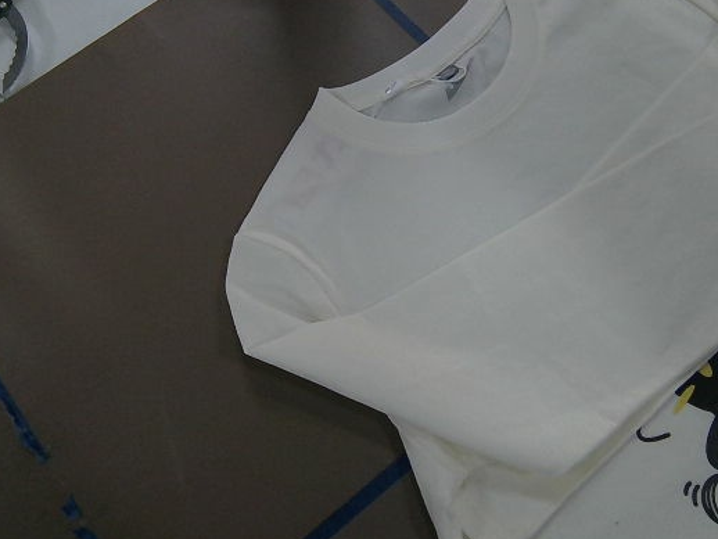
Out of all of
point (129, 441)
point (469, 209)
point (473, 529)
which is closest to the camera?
point (473, 529)

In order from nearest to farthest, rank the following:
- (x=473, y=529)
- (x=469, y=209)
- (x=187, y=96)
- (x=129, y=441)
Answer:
(x=473, y=529) < (x=129, y=441) < (x=469, y=209) < (x=187, y=96)

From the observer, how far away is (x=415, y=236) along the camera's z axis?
449mm

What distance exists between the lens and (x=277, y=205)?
0.46 meters

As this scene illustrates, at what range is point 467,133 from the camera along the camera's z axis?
1.554ft

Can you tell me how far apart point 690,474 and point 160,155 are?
0.41 metres

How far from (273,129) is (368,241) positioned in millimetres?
115

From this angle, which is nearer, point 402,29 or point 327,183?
point 327,183

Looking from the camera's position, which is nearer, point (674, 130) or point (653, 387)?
point (653, 387)

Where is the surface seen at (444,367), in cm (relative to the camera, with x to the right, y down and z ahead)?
(5.5, 6.3, 41.6)

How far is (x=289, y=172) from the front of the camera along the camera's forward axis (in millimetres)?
468

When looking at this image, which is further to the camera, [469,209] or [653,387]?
[469,209]

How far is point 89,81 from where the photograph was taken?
1.635 feet

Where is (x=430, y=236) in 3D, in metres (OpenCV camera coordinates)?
(0.049, -0.023, 0.449)

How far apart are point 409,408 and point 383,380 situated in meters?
0.02

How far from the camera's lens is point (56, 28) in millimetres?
644

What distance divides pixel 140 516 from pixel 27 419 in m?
0.10

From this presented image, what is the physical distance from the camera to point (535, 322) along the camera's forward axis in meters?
0.42

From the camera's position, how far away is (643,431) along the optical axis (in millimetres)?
403

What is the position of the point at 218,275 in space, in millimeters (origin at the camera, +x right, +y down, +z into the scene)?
(-98, 4, 446)

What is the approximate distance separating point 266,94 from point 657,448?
0.36 m

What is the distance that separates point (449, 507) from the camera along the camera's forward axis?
384 millimetres

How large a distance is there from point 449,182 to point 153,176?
217 mm
